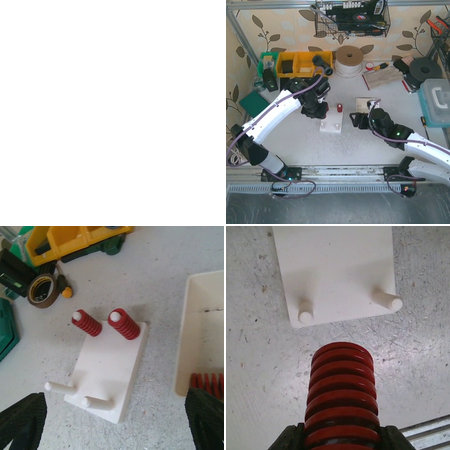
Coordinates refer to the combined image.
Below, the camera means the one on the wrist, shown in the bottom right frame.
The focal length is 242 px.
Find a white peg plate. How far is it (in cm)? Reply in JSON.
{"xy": [332, 258], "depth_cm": 24.9}
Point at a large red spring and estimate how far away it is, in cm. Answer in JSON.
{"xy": [340, 395], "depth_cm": 9.1}
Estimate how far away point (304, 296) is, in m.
0.26
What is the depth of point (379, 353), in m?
0.30
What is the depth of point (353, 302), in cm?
26.5
